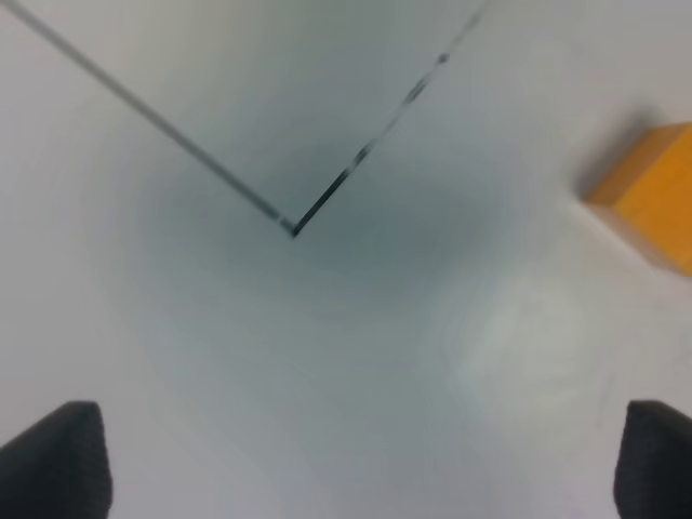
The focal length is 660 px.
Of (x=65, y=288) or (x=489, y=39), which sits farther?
(x=65, y=288)

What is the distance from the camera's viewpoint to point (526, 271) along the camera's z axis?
0.921 feet

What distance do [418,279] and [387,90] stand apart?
8.1 cm

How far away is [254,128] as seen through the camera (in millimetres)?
283

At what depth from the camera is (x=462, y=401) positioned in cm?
29.4

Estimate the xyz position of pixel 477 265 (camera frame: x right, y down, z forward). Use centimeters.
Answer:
(5.7, 0.4, 28.3)

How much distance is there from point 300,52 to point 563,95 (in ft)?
0.358

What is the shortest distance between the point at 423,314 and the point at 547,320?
5.3 cm

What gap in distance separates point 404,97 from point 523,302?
100mm

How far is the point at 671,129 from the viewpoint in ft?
0.816

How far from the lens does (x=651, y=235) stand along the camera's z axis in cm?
24.1

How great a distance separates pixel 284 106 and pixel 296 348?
0.352 feet

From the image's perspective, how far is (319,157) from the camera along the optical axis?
28.2 centimetres

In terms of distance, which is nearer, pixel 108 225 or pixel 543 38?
pixel 543 38

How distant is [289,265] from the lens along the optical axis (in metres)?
0.292

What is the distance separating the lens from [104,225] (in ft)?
0.978

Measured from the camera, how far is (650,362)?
11.09 inches

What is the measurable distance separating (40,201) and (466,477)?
0.752 feet

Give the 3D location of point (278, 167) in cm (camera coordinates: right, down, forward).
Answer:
(-2.9, -3.8, 28.5)

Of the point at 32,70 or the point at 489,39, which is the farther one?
the point at 32,70

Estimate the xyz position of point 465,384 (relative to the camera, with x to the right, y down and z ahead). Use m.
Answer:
(0.054, 0.057, 0.292)
